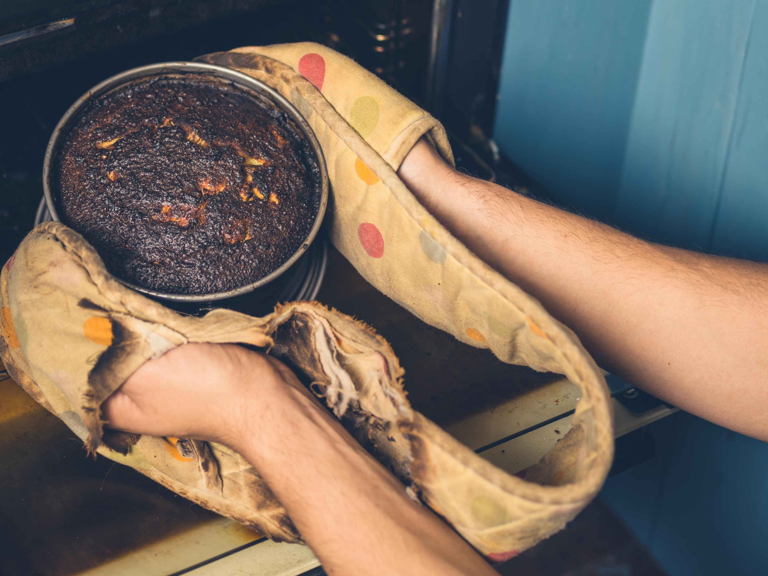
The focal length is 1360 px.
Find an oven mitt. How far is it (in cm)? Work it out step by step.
Pixel: (439, 296)
Opposite edges: (305, 43), (562, 526)
Span in the image = √((562 − 305)² + (526 − 43)²) = 547 px
Real span ≈ 39.8 cm
Distance from the camera = focal length × real span ÷ span in the image = 1360 × 39.8 ÷ 547 = 99.0 cm
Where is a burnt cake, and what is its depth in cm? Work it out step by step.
Pixel: (187, 184)
Opposite edges: (58, 163), (316, 206)
Span in the image = √((316 − 58)² + (206 − 163)²) = 262 px
Real span ≈ 20.2 cm
Distance from the camera = focal length × real span ÷ span in the image = 1360 × 20.2 ÷ 262 = 104.9 cm
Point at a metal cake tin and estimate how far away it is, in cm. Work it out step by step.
Pixel: (211, 78)
Opposite edges: (74, 104), (324, 207)
Span in the image = √((324 − 74)² + (207 − 104)²) = 270 px
Real span ≈ 21.9 cm
Distance from the camera = focal length × real span ÷ span in the image = 1360 × 21.9 ÷ 270 = 110.3 cm
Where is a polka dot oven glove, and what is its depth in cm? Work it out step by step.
Pixel: (314, 340)
Opposite edges: (3, 271), (604, 393)
Span in the image = √((604 − 3)² + (393 − 271)²) = 613 px
Real span ≈ 43.9 cm
Distance from the camera = focal length × real span ÷ span in the image = 1360 × 43.9 ÷ 613 = 97.4 cm
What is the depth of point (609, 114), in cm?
128.6
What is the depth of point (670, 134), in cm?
122.2
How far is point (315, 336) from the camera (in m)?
0.972
